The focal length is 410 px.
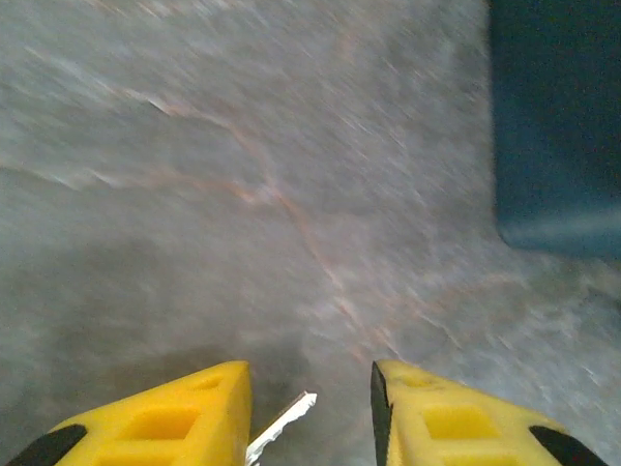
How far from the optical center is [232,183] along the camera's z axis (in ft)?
0.34

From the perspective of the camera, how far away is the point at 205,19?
0.350ft

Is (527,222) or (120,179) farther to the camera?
(527,222)

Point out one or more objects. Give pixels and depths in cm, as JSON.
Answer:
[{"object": "key", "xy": [283, 427], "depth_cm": 10.4}]

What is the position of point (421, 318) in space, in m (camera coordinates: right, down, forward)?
(0.035, 0.027, 0.127)

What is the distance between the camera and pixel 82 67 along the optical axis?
92 millimetres

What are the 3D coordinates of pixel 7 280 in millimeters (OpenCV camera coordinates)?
(-62, 10, 82)

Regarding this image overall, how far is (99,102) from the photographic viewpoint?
3.67 inches

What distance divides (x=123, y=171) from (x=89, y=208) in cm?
1.1

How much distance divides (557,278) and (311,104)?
0.12m

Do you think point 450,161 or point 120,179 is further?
point 450,161

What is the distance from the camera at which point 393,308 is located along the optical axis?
0.12 meters

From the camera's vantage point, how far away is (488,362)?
0.14 metres

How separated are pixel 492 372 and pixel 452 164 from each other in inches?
2.86

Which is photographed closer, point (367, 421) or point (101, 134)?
point (101, 134)

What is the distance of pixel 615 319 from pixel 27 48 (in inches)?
8.87

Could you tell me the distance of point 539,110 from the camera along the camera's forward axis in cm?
13.3

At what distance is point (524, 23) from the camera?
0.14 metres
